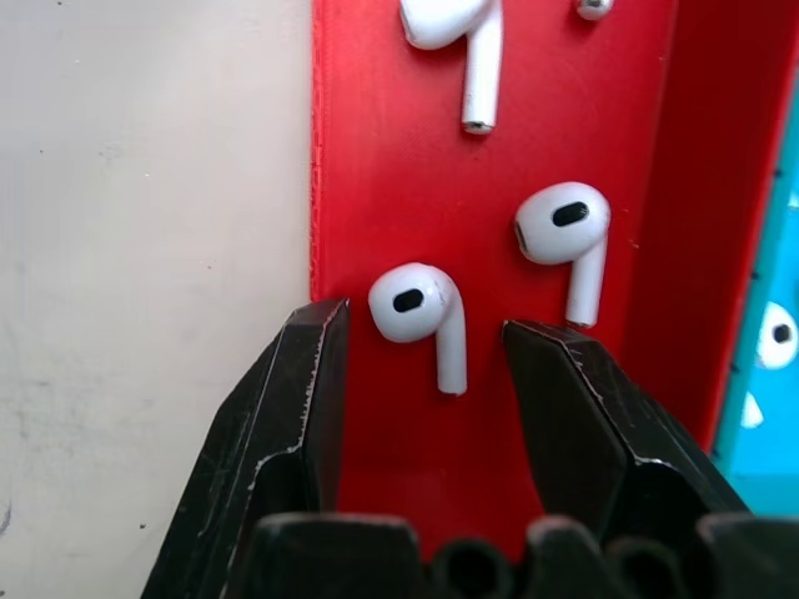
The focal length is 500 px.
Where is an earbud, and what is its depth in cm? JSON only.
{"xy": [415, 300], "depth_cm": 9.4}
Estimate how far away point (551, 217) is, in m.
0.093
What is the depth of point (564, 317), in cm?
10.5
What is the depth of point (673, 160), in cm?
9.5
